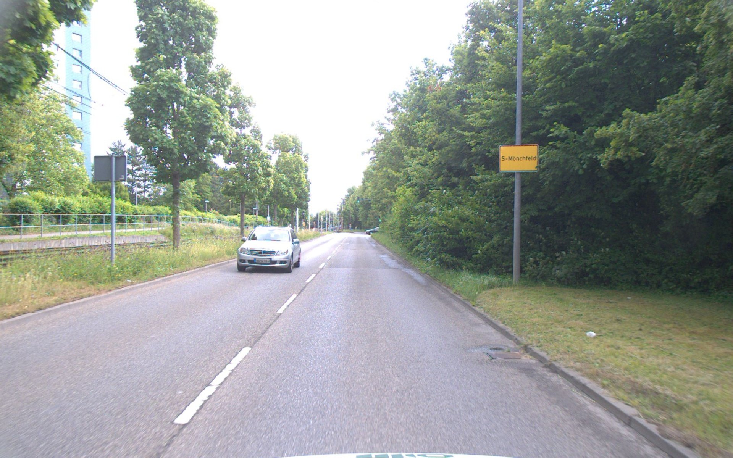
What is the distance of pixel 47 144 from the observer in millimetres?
71524

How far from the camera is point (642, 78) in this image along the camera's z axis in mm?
13672

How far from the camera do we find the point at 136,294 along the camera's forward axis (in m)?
13.2

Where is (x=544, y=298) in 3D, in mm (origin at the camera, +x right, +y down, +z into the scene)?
(3265, 1331, 11729)

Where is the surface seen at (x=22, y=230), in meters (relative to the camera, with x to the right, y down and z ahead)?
(-20.19, 0.29, 35.56)

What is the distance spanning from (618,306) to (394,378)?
20.1 feet

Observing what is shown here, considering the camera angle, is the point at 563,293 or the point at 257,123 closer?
the point at 563,293

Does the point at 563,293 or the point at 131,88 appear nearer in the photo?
the point at 563,293

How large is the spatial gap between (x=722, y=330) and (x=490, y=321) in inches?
131

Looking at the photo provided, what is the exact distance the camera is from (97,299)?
11.6 m

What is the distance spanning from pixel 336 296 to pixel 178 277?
18.4ft

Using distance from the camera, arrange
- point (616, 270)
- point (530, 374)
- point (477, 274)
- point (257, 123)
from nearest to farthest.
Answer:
point (530, 374) → point (616, 270) → point (477, 274) → point (257, 123)

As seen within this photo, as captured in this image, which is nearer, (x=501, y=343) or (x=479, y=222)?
(x=501, y=343)

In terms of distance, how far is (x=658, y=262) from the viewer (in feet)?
47.2

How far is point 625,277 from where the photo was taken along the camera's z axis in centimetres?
1430

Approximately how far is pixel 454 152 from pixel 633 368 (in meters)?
14.2

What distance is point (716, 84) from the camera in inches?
406

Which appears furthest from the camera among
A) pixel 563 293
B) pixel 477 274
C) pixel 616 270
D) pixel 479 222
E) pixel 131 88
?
pixel 131 88

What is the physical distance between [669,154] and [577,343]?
17.9 feet

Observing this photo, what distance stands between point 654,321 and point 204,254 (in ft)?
55.4

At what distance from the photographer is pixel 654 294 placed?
42.4 ft

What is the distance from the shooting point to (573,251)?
587 inches

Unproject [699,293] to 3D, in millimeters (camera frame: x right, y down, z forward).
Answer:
(6858, 1370, 12926)
